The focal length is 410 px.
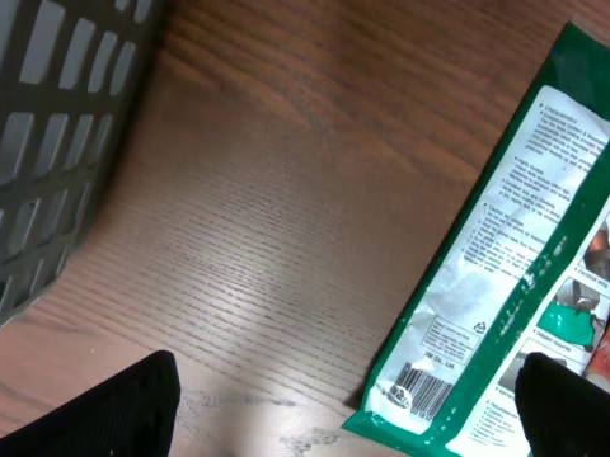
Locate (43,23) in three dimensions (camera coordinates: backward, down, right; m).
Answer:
(-0.135, -0.063, -0.080)

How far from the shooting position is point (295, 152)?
259 mm

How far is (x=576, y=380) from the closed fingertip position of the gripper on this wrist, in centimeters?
4.8

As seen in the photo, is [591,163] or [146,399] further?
[591,163]

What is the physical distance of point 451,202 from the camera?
25.9 centimetres

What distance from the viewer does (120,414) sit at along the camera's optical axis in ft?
0.26

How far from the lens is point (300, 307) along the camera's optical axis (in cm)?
27.9

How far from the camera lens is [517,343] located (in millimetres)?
259

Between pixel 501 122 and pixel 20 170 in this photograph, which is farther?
pixel 501 122

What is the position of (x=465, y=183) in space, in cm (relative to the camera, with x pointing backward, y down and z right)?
(-25.6, -2.9, 10.3)

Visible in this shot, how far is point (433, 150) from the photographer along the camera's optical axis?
0.25 meters

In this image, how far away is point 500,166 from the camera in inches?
9.69

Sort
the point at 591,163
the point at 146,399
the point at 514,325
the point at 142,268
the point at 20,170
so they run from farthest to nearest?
1. the point at 142,268
2. the point at 514,325
3. the point at 591,163
4. the point at 20,170
5. the point at 146,399

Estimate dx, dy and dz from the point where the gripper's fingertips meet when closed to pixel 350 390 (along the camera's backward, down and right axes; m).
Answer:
(-0.195, 0.081, 0.024)

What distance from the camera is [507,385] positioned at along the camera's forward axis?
26.5 cm

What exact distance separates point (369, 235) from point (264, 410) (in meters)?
0.15

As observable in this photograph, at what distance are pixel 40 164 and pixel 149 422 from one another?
120mm

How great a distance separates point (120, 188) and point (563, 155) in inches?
10.85

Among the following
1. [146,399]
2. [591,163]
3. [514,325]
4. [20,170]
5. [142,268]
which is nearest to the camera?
[146,399]

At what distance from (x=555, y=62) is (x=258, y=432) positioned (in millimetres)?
316

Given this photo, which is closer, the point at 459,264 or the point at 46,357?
the point at 459,264

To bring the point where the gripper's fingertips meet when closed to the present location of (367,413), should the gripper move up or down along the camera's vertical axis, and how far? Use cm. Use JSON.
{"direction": "down", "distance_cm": 9.3}

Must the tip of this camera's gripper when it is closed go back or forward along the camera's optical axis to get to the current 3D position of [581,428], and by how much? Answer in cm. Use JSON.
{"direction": "back", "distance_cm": 2.9}

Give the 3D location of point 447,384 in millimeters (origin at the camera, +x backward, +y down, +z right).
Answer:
(-269, 105, 96)

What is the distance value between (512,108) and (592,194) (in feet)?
0.24

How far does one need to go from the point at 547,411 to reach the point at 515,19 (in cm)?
23.9

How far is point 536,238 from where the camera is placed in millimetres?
246
